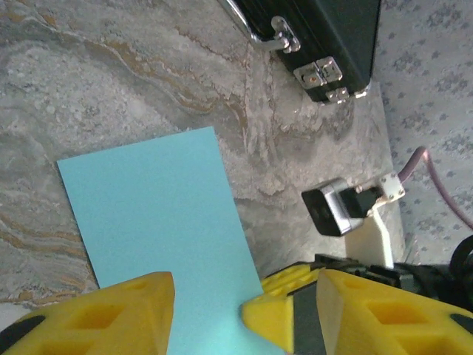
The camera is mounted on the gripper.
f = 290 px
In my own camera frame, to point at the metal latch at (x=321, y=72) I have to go up.
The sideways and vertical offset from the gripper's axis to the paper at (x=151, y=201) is 0.059 m left and 0.022 m down.
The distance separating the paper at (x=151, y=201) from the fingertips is 0.111 m.
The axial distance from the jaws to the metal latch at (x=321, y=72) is 0.219 m.
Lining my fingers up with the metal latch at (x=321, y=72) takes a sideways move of 0.072 m right.
